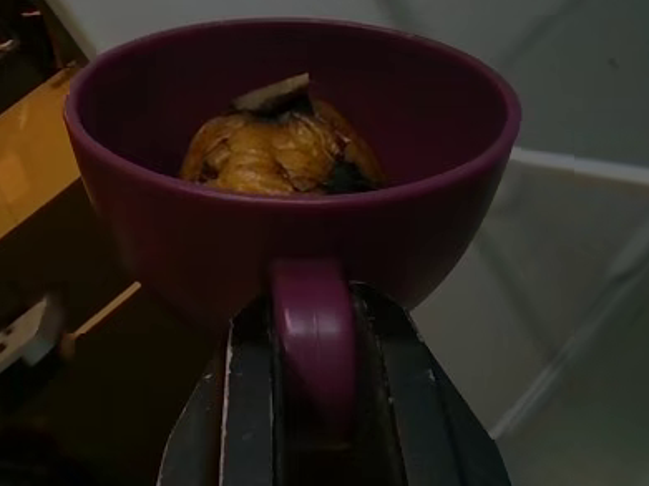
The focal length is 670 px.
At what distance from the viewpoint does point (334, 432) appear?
0.09m

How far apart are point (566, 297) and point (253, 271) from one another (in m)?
0.45

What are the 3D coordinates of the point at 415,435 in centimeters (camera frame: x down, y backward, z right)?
(2.0, -7.4, 0.9)

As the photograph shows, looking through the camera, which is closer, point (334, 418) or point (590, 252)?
point (334, 418)

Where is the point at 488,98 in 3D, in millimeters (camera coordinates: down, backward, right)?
(-34, -159, 38)

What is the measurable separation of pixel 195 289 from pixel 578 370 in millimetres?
471

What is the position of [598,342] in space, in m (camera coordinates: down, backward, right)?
(0.074, -0.536, 0.205)

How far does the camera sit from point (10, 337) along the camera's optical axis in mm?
322

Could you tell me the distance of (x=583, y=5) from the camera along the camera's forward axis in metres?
0.46

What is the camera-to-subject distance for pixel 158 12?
12.27 inches

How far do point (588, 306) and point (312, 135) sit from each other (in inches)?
16.69

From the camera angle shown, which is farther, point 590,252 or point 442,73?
point 590,252

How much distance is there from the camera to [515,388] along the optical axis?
513 millimetres

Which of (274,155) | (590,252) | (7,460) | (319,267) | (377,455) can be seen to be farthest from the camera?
(590,252)

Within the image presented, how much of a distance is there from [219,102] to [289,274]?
0.337 feet

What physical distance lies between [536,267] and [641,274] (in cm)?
10.9

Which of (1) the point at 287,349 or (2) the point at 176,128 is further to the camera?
(2) the point at 176,128

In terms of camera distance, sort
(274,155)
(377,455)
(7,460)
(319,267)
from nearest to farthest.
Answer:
(377,455)
(319,267)
(274,155)
(7,460)

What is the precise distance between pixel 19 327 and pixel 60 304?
23mm

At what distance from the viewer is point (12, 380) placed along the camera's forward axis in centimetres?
30.9

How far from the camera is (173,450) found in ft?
0.24

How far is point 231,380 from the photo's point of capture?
0.08 m

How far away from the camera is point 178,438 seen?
7.5 centimetres
